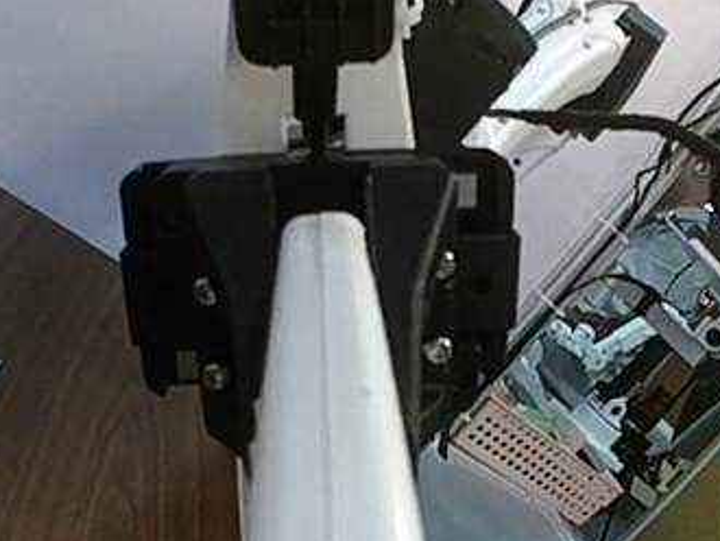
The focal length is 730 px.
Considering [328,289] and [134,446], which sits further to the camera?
[134,446]

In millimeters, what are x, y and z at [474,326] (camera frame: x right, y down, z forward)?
(30, 14, 192)

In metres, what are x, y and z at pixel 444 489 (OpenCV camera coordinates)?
(0.092, 0.234, 0.761)

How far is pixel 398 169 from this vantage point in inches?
6.47

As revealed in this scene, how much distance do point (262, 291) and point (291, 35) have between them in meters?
0.057

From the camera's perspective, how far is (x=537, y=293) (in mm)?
847

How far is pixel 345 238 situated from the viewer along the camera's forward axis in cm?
13.0

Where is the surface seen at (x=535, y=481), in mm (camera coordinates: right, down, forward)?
(237, 278, 936)

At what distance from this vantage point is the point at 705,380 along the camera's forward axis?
3378 mm

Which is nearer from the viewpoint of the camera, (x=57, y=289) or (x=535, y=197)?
(x=57, y=289)

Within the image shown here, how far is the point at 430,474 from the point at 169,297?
633 mm

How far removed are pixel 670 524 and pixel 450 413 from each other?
10.185ft

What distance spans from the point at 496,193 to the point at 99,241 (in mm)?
613

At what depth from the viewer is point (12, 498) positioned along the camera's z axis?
1.117 feet

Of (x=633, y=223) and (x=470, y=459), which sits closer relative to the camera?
(x=633, y=223)

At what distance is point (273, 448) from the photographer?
0.082 meters

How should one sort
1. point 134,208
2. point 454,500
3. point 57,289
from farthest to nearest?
point 454,500
point 57,289
point 134,208

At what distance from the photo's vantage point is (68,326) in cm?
52.4

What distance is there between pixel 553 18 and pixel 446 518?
0.483 meters

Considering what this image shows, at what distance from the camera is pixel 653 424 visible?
3.532m

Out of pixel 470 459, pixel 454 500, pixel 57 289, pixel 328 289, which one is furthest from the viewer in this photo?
pixel 470 459

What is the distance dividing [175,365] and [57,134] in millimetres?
574

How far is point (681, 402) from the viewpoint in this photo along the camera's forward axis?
3.454m
